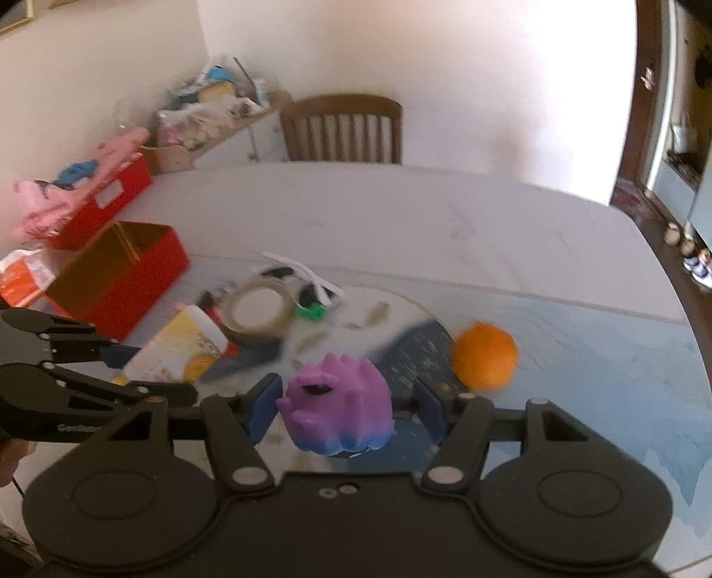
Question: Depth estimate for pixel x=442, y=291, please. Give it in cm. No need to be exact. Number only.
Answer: 34

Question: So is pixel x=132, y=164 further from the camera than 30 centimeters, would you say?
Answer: Yes.

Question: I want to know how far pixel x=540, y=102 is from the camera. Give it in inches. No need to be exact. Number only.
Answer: 33

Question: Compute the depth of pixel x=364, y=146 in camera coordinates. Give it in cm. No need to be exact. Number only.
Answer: 111

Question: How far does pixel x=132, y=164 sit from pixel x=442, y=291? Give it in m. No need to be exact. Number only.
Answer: 0.75

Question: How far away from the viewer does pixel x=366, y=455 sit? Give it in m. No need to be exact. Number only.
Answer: 0.23

